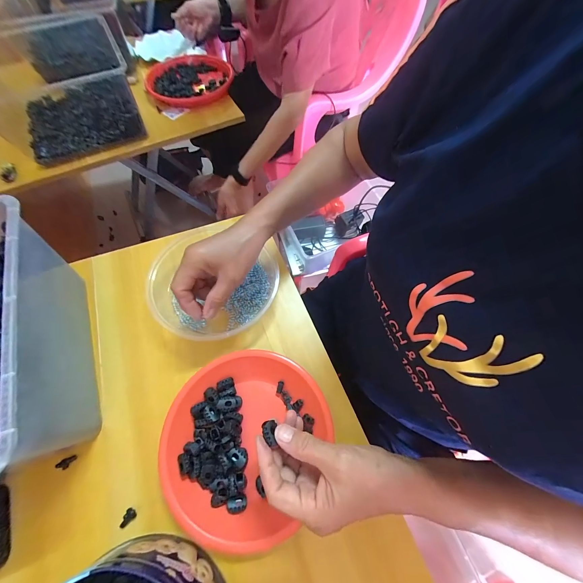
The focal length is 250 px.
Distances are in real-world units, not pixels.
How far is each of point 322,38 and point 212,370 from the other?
719 millimetres

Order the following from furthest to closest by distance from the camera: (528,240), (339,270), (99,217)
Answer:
(99,217)
(339,270)
(528,240)

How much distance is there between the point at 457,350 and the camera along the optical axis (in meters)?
0.185

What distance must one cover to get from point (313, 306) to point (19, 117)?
88.5 cm

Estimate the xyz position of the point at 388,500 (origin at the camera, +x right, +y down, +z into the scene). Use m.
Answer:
(0.081, 0.174, 0.209)

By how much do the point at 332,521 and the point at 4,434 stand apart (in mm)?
259

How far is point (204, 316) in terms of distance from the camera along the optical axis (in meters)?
0.303

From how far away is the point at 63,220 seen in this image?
1.018 meters

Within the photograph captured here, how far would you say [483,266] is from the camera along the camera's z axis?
168 millimetres

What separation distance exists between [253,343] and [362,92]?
781 mm

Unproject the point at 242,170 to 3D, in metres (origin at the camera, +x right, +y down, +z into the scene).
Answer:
(-0.135, -0.332, 0.689)

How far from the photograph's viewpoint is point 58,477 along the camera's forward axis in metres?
0.290

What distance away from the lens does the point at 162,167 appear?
1.064m

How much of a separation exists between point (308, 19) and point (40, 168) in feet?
2.186

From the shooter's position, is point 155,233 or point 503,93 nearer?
point 503,93

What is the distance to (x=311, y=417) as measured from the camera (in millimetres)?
313

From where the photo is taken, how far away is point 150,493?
0.287 meters

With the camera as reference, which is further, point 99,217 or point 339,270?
point 99,217

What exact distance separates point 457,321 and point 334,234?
69.3cm

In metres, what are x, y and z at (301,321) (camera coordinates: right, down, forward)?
(0.015, 0.048, 0.393)

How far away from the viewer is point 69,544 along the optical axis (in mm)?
262

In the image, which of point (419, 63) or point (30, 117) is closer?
point (419, 63)

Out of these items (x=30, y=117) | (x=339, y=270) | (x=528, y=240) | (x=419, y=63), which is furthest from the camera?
(x=30, y=117)
